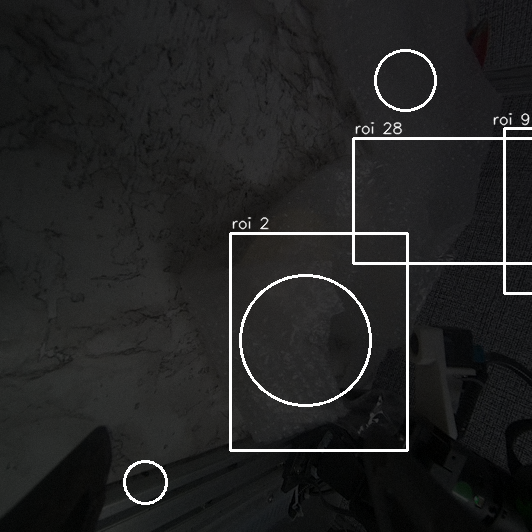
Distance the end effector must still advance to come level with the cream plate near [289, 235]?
5.1 in.

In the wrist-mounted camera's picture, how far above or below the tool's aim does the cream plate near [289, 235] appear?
0.7 in up.

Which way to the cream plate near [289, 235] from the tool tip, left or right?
Right.

